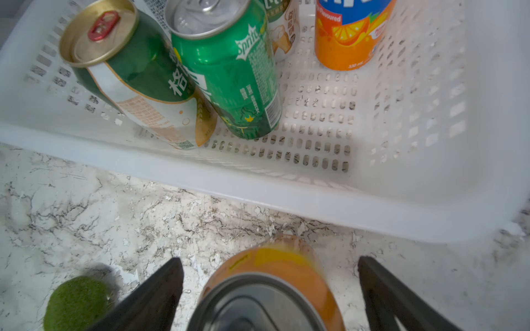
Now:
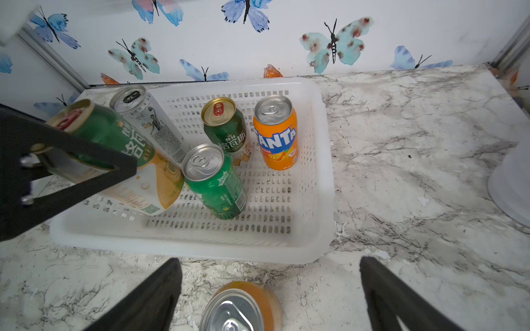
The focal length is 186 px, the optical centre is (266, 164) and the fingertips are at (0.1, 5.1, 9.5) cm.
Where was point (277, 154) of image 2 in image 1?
[353, 27]
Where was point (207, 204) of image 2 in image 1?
[218, 105]
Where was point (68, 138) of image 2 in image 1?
out of view
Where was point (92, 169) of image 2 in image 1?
out of view
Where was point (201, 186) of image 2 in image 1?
[203, 55]
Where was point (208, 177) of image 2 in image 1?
[216, 29]
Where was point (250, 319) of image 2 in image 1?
out of view
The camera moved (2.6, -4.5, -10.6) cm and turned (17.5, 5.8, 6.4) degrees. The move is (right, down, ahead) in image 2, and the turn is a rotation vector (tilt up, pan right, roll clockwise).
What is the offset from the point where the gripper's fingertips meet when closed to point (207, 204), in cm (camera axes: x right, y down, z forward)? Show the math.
Match in image 1: (218, 105)
Lens distortion: small, but non-square pixels can throw off triangulation
Depth ≈ 25.0 cm
Right of the camera ≈ -7.9 cm
Down from the camera ≈ 5.1 cm
Offset = (right, down, depth) − fingertips = (-7.9, 5.1, 25.0) − (0.1, 5.1, 9.5) = (-8.0, 0.0, 15.5) cm
Between the fingers? no
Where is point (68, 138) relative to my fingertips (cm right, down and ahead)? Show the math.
Match in image 1: out of view, so can't triangulate
Depth ≈ 11.3 cm
Right of the camera = (x − centre x) × depth / focal length = (68 − 266) × 11.3 / 186 = -12.0 cm
Down from the camera = (y − centre y) × depth / focal length = (138 − 164) × 11.3 / 186 = -1.6 cm
Offset = (right, down, depth) − fingertips = (-12.0, -1.6, 11.3) − (0.1, 5.1, 9.5) = (-12.1, -6.7, 1.8) cm
Between the fingers? no
